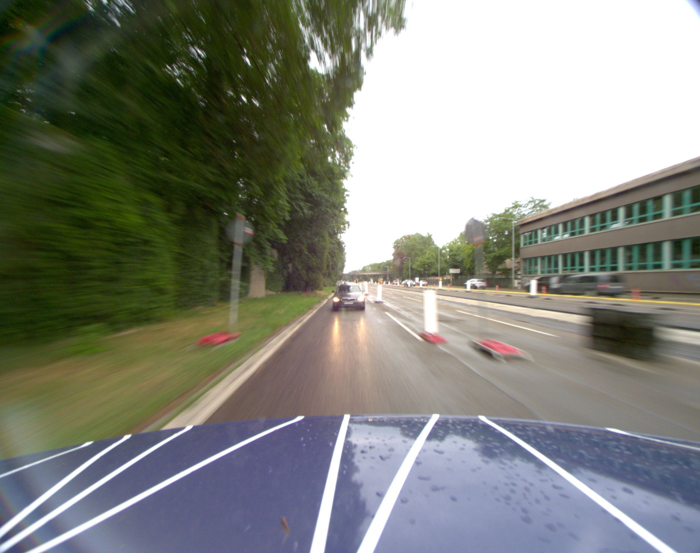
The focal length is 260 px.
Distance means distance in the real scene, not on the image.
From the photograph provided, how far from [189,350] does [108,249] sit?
275 cm

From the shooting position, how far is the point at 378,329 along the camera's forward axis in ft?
31.1

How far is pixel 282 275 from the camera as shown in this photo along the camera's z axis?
989 inches

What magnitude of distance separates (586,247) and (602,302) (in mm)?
18029

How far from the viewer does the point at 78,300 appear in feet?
17.2

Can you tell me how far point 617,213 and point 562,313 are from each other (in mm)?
28491

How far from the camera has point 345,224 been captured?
200 ft

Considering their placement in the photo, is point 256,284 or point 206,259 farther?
point 256,284

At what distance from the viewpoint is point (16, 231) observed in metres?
4.51

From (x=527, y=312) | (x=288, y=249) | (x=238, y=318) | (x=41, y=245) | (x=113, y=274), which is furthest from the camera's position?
(x=288, y=249)

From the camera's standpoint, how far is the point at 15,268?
4.59 m

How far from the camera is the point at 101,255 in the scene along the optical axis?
17.7 ft

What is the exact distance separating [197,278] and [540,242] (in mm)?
42140

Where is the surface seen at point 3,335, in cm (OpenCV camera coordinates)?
(-586, 100, 435)

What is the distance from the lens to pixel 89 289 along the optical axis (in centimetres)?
522

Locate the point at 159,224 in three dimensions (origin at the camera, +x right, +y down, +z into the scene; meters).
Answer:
(-4.95, -1.33, 6.80)

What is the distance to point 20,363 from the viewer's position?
3996mm

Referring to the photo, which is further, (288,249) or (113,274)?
(288,249)

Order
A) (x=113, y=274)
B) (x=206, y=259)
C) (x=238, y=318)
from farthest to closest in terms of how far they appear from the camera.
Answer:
(x=206, y=259) → (x=238, y=318) → (x=113, y=274)

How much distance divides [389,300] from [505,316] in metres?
11.6

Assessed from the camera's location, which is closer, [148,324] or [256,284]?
[148,324]

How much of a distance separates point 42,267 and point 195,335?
2.97 metres

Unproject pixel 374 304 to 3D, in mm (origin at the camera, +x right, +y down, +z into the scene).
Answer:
(1839, 2099, 19649)
